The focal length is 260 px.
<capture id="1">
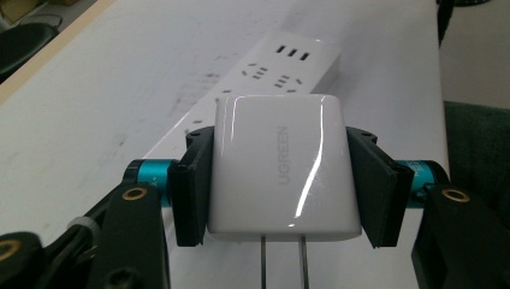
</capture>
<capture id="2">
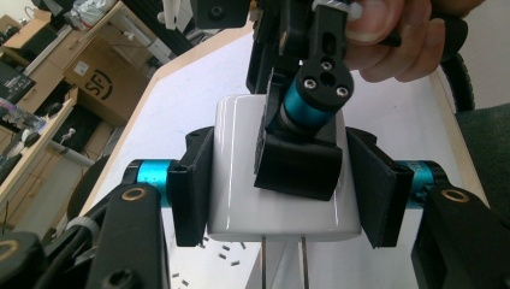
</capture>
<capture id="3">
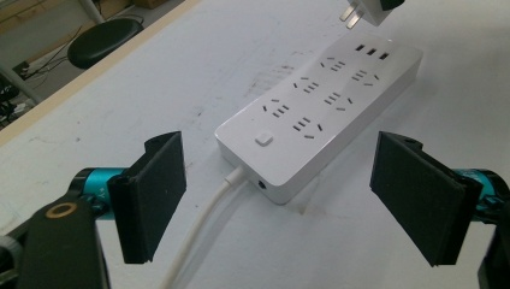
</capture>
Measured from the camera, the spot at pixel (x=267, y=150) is 21.4 centimeters away.
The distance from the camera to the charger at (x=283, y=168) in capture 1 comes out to 8.6 centimeters.
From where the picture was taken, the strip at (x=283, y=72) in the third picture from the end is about 25.3 centimeters away.
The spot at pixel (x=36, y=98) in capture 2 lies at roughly 207.8 centimeters from the camera.
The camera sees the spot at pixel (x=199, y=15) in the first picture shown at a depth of 39.4 centimeters.
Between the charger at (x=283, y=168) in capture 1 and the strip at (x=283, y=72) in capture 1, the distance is 18.5 centimeters.
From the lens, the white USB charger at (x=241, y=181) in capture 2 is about 8.5 centimeters away.
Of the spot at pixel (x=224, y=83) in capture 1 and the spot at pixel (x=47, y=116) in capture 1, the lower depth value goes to the spot at pixel (x=224, y=83) in capture 1.
